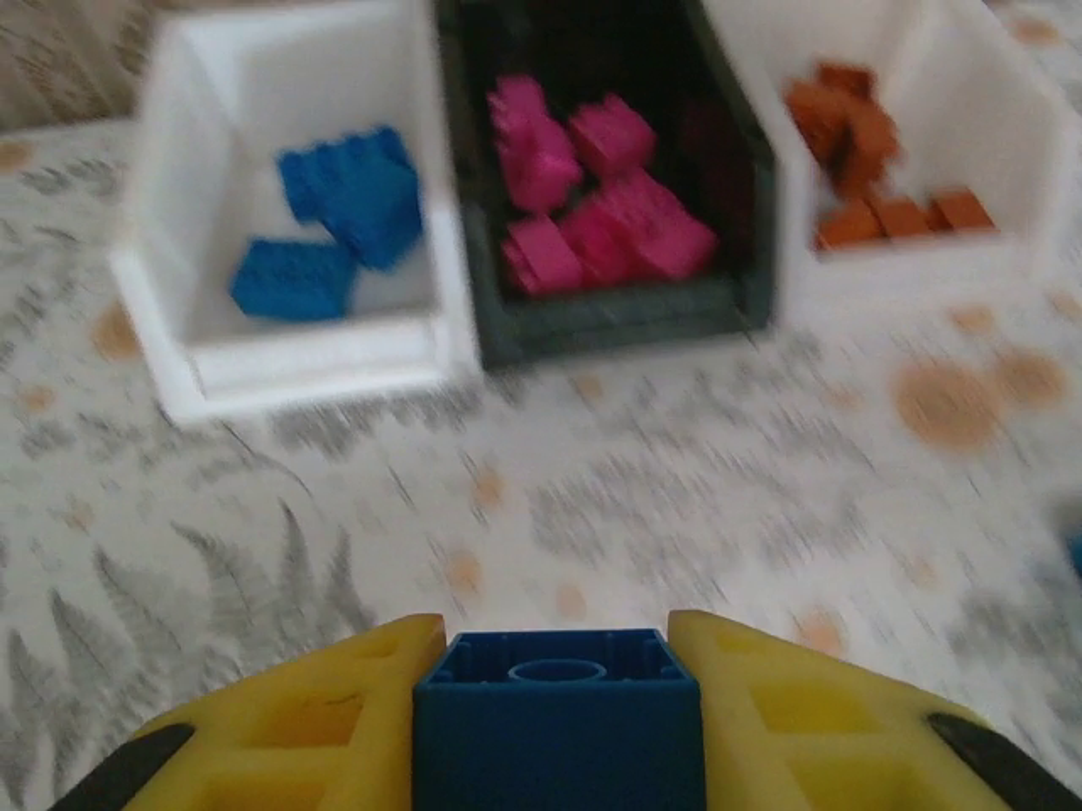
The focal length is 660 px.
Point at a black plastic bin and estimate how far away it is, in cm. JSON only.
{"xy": [651, 51], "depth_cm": 32.7}
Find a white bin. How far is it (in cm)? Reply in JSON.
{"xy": [245, 85], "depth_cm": 31.5}
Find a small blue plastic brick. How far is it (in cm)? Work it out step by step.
Pixel: (288, 279)
Endpoints: (235, 277), (353, 285)
Size in the image = √((353 - 235)² + (285 - 277)²) = 118 px
Real size ≈ 5.1 cm
Distance = focal length × real size / size in the image = 660 × 5.1 / 118 = 28.5 cm
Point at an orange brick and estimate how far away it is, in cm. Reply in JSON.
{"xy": [854, 223], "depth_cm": 28.4}
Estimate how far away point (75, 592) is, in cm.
24.8
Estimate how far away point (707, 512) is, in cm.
26.0
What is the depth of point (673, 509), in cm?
26.0
